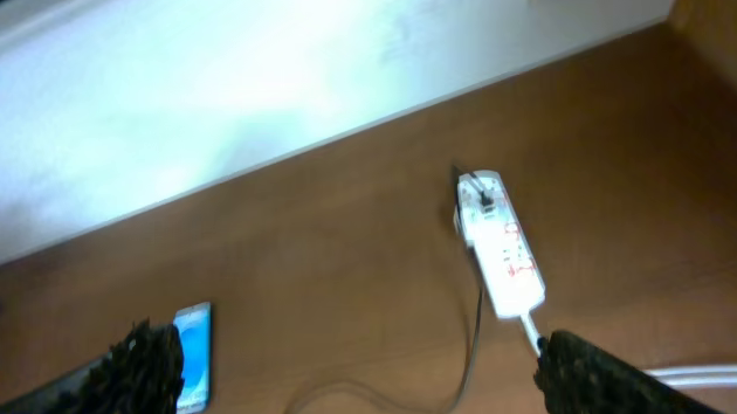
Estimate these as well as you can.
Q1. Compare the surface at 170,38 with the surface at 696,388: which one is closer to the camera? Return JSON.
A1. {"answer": "surface at 696,388"}

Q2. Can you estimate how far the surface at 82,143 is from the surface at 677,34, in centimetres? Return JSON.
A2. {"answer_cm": 101}

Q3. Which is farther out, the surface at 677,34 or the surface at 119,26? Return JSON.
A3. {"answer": "surface at 677,34"}

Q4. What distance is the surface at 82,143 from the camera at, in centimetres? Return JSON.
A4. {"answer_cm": 63}

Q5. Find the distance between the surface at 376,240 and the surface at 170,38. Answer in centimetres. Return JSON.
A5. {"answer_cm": 41}

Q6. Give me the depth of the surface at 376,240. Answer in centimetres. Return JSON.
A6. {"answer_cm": 61}

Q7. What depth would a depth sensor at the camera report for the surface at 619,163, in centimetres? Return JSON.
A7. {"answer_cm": 55}

